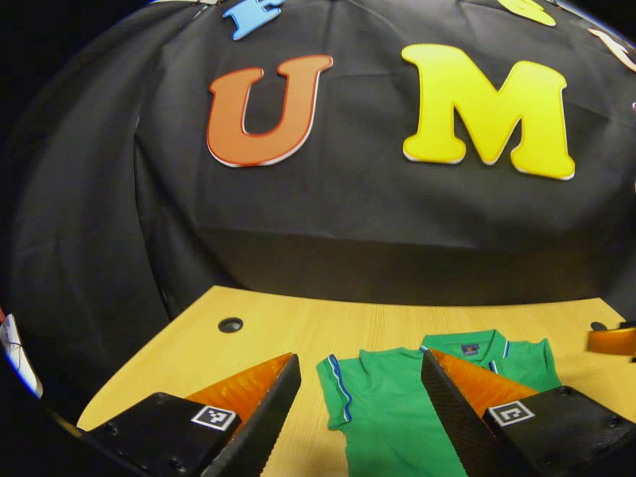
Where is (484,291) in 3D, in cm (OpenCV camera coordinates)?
(32.2, 12.2, 35.8)

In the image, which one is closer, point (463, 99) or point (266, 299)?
point (463, 99)

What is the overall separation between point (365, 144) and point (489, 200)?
0.733 feet

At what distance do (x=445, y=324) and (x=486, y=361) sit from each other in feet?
0.405

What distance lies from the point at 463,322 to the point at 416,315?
0.092 metres

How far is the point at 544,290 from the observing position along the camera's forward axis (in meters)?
0.326

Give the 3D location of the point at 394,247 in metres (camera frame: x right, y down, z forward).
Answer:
(0.124, 0.016, 0.361)

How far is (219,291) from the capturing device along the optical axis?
0.480 m

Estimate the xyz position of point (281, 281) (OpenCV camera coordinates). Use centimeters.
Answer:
(-7.3, 9.6, 44.4)

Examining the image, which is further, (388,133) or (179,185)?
(179,185)

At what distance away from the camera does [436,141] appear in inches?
11.03

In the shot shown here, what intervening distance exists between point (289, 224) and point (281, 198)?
0.051 metres

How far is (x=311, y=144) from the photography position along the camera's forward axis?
0.326m

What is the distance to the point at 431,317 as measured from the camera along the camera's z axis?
371mm

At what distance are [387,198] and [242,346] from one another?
0.358 m

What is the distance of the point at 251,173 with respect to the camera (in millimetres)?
363

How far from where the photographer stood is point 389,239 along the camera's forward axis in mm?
357

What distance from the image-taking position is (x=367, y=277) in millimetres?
398

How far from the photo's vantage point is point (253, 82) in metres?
0.304

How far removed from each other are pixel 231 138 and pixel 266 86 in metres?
0.116

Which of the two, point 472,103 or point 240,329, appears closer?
point 472,103
